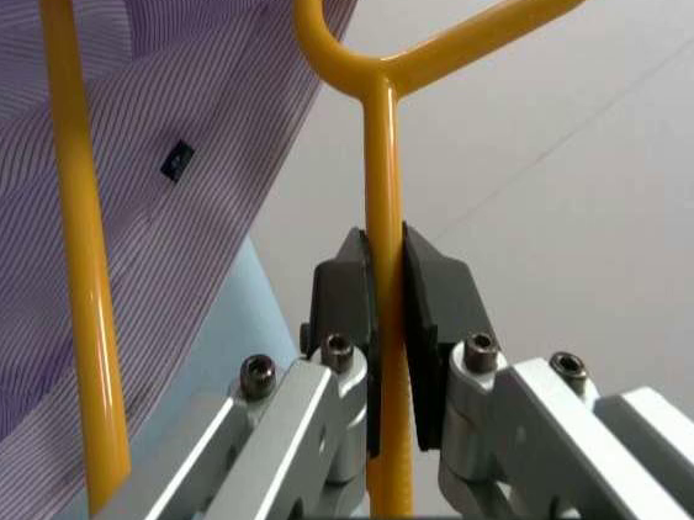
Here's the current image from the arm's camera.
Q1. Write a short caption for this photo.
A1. Robot gripper grasping a yellow rod

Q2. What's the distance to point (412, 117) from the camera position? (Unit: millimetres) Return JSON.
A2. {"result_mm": 770}

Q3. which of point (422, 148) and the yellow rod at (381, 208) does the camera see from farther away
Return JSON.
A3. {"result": "point (422, 148)"}

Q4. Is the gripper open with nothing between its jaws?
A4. No, it's holding something.

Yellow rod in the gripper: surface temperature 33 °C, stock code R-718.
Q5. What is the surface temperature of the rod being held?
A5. 33 °C

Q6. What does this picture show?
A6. A metal gripper with black fingertips holds a glossy yellow rod that forks at the top, with striped purple material and another yellow rod to the left.

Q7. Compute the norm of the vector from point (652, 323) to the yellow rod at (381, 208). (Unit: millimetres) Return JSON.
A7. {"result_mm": 680}

